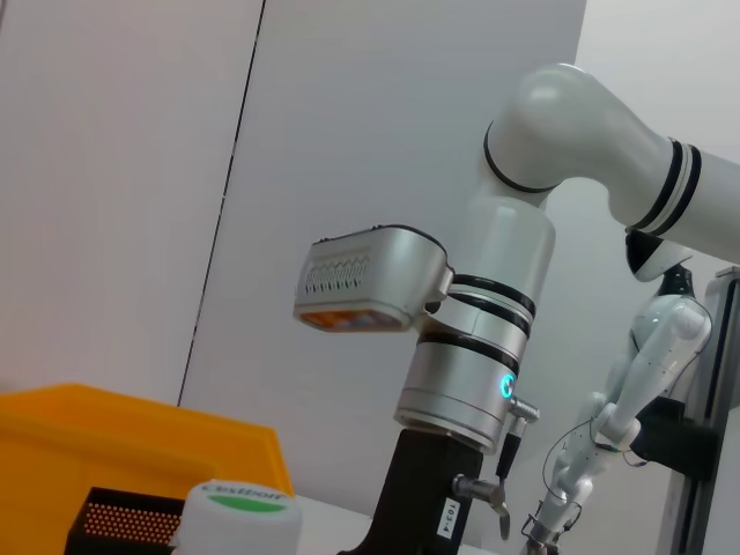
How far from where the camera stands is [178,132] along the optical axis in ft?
2.441

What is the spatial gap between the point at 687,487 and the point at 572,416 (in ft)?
1.481

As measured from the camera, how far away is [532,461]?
2258mm

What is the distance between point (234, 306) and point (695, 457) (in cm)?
142.5

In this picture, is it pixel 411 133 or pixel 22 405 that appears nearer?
pixel 22 405

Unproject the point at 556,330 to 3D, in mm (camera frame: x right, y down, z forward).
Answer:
(620, 158, 2255)

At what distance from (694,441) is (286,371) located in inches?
53.38

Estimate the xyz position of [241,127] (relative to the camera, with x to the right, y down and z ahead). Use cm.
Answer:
(-15.1, -19.1, 87.9)

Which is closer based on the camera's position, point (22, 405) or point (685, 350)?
point (22, 405)

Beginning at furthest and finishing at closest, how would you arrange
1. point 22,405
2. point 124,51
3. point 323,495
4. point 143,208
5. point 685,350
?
point 685,350
point 323,495
point 143,208
point 124,51
point 22,405

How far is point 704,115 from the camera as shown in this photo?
2168 millimetres

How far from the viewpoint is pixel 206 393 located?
34.32 inches

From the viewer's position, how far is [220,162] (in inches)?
33.55

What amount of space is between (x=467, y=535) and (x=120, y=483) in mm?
487

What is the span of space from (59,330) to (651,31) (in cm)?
207.6

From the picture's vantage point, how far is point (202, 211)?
834 mm

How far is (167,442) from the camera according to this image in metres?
0.566

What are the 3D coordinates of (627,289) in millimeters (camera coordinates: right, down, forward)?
(835, 28, 2236)

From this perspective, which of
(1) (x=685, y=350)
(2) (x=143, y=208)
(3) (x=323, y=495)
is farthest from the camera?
(1) (x=685, y=350)

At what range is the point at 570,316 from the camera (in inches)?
88.63

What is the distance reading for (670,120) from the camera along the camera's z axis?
2.180m

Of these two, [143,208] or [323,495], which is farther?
[323,495]

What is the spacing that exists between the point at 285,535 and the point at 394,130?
28.22 inches
